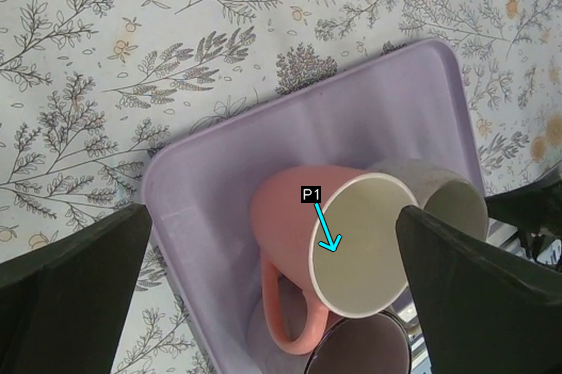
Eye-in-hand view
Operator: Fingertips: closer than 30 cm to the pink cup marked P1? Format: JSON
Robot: {"estimate": true}
